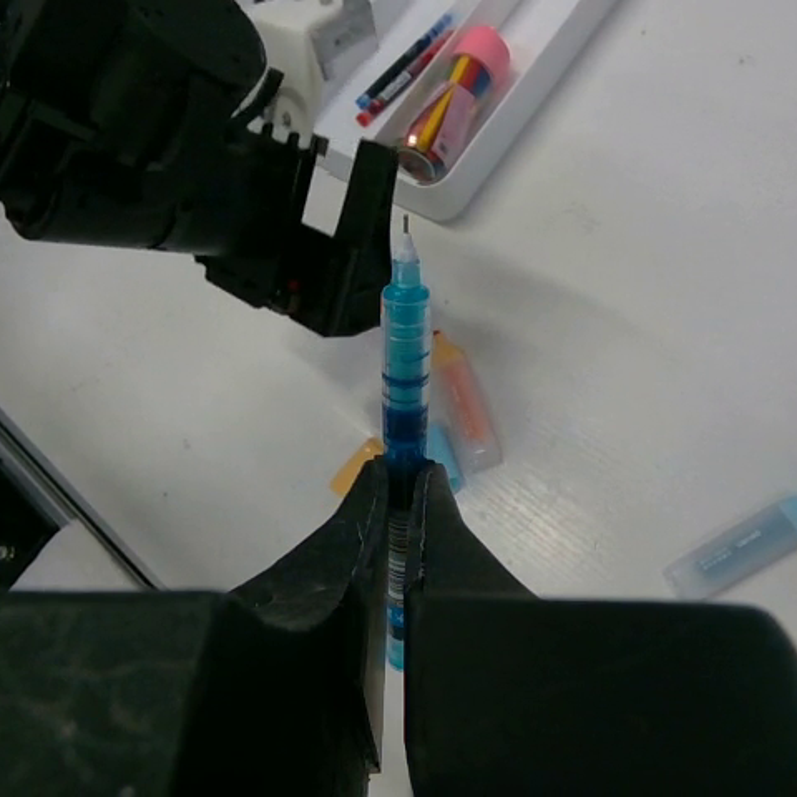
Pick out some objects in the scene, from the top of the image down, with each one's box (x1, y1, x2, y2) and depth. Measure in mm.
white plastic tray: [315, 0, 618, 221], 527 mm
pink cap bottle: [398, 25, 511, 183], 475 mm
blue marker: [382, 216, 432, 669], 124 mm
orange highlighter: [432, 330, 503, 475], 432 mm

